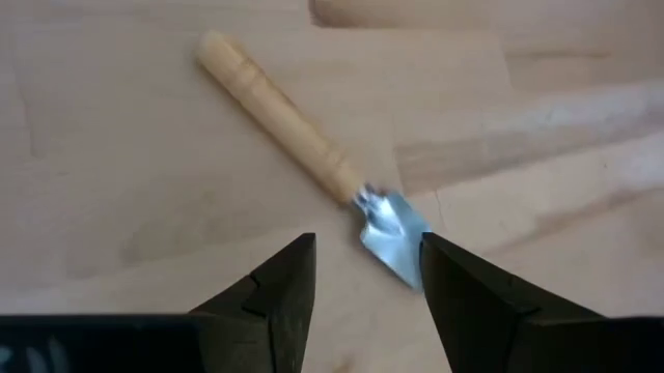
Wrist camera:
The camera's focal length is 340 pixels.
I need the width of the wooden tool handle at pixel (224, 58). Roughly is fine. Spell it out.
Answer: Two centimetres.
distance from camera to the wooden tool handle at pixel (224, 58)? Roughly is fine. Spell it out.
Answer: Fourteen centimetres.
The wooden tool handle at pixel (224, 58), length end to end? Roughly is fine. Spell it out.
Answer: Ten centimetres.
